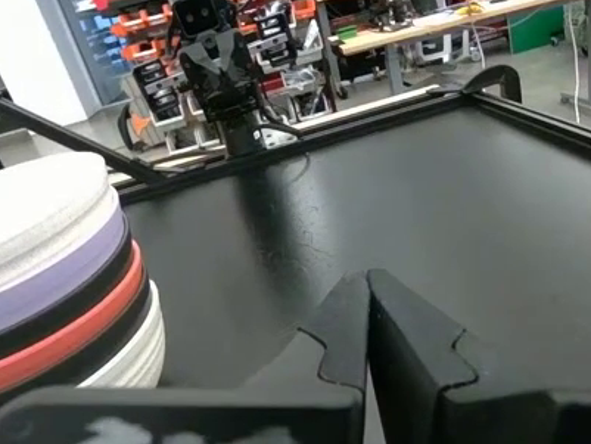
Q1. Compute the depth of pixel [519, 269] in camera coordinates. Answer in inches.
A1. That's 13.5 in.

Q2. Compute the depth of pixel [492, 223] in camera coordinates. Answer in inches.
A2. That's 15.9 in.

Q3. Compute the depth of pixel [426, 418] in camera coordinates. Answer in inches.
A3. That's 2.5 in.

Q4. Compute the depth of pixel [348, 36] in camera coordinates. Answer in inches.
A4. That's 94.9 in.

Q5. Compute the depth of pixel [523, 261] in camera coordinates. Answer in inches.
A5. That's 13.7 in.

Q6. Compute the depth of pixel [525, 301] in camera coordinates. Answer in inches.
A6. That's 12.3 in.

